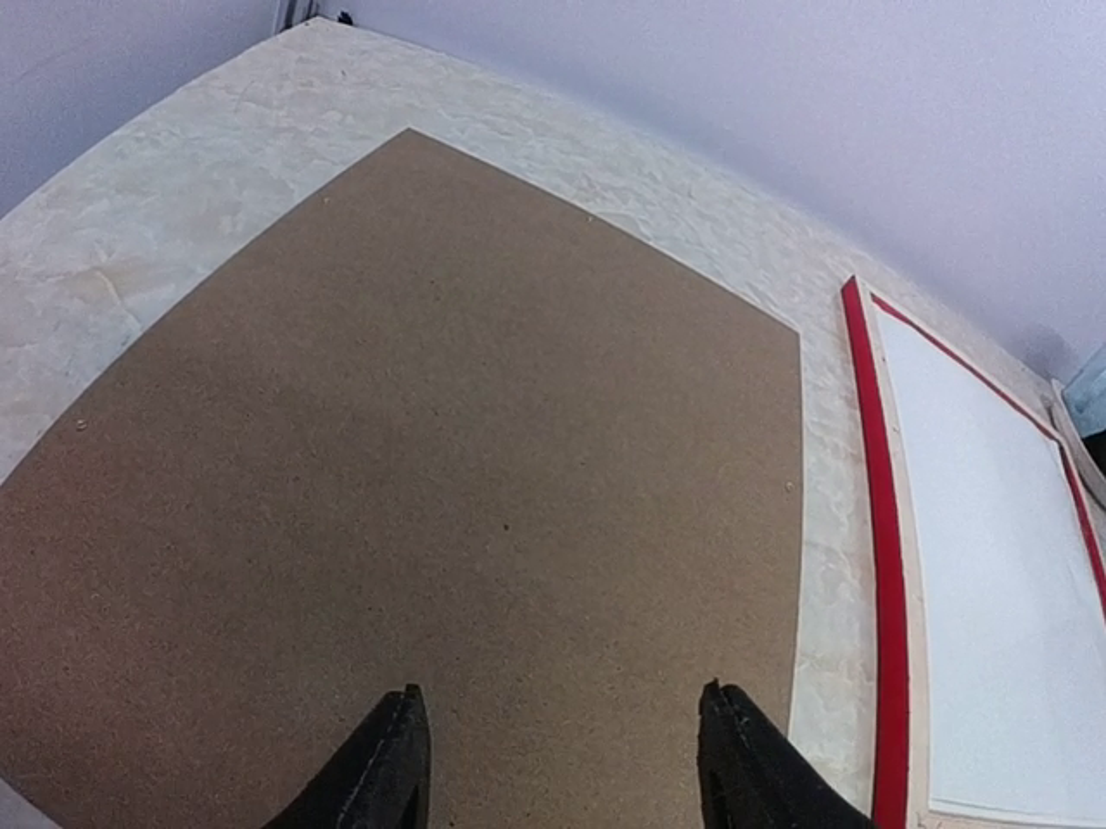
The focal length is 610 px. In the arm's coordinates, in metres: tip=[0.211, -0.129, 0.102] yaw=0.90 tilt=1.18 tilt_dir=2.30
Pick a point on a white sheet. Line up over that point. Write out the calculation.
White sheet: at (1015, 629)
Going straight down, the gripper lands at: (441, 769)
Error right in the picture: about 0.364 m
Error up in the picture: about 0.062 m
Picture right, in the arm's axes = (cos(yaw), sin(yaw)) = (cos(0.90), sin(0.90)) = (0.622, 0.783)
Picture up, in the arm's axes = (-sin(yaw), cos(yaw)) = (-0.783, 0.622)
Move = error right * picture right + error up * picture up = 0.364 * (0.622, 0.783) + 0.062 * (-0.783, 0.622) = (0.178, 0.324) m
Target = tip + move = (0.211, -0.129) + (0.178, 0.324) = (0.389, 0.195) m
Distance to move = sqrt(0.178^2 + 0.324^2) = 0.370 m
Lined up already (within 0.02 m)? 0.370 >= 0.02, so no
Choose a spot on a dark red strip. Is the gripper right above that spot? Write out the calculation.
Dark red strip: at (892, 681)
Going straight down, the gripper lands at: (441, 769)
Error right in the picture: about 0.204 m
Error up in the picture: about 0.033 m
Picture right, in the arm's axes = (cos(yaw), sin(yaw)) = (cos(0.90), sin(0.90)) = (0.622, 0.783)
Picture up, in the arm's axes = (-sin(yaw), cos(yaw)) = (-0.783, 0.622)
Move = error right * picture right + error up * picture up = 0.204 * (0.622, 0.783) + 0.033 * (-0.783, 0.622) = (0.101, 0.180) m
Target = tip + move = (0.211, -0.129) + (0.101, 0.180) = (0.312, 0.051) m
Distance to move = sqrt(0.101^2 + 0.180^2) = 0.206 m
Lined up (within 0.02 m)? 0.206 >= 0.02, so no
